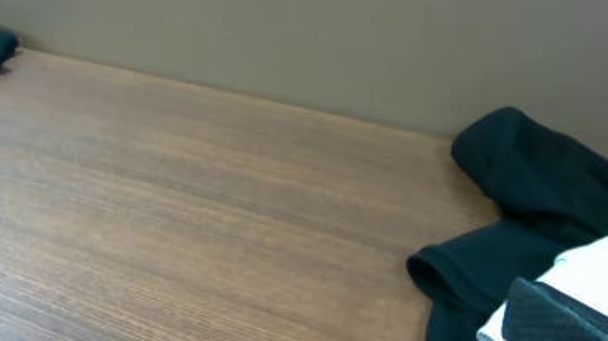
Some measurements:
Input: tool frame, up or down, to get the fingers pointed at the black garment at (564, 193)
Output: down
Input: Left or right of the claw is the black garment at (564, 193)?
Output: right
